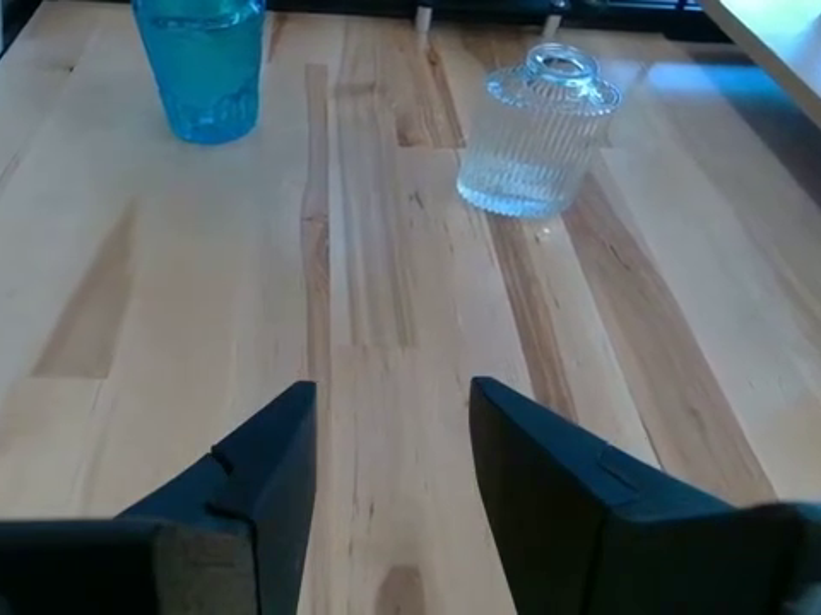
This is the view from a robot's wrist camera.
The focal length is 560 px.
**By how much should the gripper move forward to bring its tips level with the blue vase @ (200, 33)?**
Approx. 22.1 centimetres.

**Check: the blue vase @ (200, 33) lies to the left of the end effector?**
Yes.

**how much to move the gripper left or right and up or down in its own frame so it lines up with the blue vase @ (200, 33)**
8.4 centimetres left, 8.8 centimetres up.

